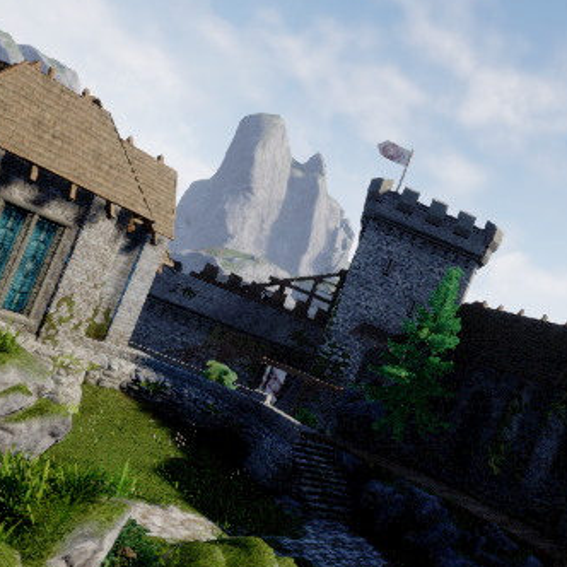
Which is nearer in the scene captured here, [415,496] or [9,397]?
[9,397]

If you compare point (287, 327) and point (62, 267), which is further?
point (287, 327)

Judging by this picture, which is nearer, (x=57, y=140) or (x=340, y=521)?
(x=340, y=521)

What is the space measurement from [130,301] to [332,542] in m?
14.6

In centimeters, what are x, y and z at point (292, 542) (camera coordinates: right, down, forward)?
(28, 764, 1547)

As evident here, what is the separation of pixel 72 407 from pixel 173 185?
11428 mm

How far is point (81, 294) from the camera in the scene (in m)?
21.9

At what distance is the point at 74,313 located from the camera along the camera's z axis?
2190 cm

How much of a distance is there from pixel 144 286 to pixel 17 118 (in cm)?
838

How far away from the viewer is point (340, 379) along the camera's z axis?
4428 centimetres

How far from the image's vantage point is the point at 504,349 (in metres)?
25.4

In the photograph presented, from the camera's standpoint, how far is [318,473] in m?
20.4

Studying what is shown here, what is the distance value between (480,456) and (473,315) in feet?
26.1

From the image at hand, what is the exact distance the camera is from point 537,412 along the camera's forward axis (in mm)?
22860

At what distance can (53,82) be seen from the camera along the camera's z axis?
2224 cm

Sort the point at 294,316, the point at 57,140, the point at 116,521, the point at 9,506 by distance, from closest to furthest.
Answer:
the point at 9,506
the point at 116,521
the point at 57,140
the point at 294,316

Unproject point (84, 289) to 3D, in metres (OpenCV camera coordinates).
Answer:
(-7.04, 0.42, 22.00)

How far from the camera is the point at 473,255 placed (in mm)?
44319

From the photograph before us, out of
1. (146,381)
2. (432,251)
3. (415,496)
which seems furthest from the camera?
(432,251)

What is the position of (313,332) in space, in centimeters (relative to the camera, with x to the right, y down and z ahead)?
(278, 433, 4705)

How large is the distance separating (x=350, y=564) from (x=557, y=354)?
14.8 m

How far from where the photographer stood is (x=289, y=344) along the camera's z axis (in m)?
47.0

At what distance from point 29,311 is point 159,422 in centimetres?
634
